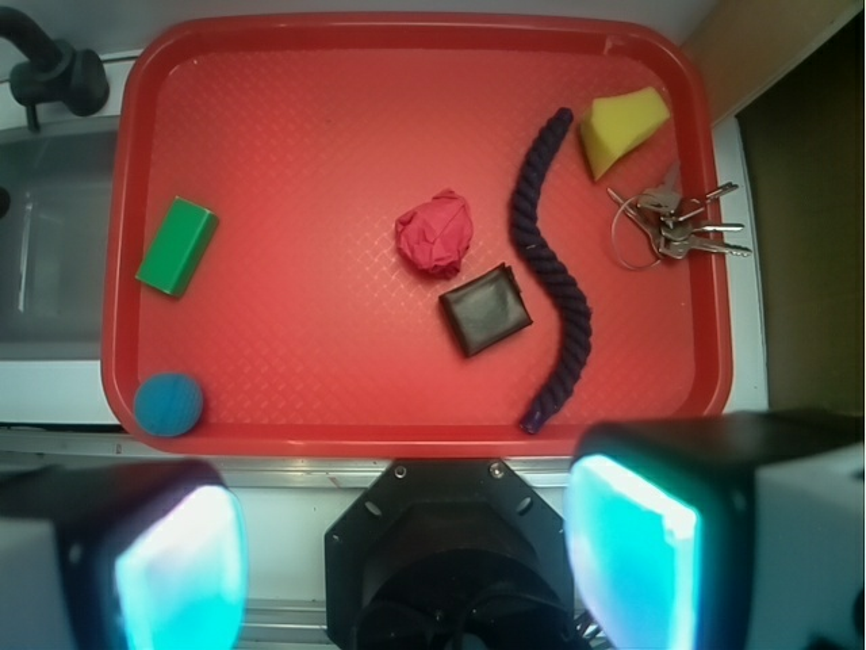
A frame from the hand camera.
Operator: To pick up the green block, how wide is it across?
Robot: 1.4 in
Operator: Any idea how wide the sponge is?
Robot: 1.6 in
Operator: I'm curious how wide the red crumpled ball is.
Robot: 1.9 in
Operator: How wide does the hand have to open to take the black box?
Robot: 1.9 in
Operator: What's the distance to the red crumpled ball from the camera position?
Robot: 10.8 in
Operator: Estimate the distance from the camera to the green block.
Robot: 11.3 in
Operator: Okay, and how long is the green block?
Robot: 2.4 in
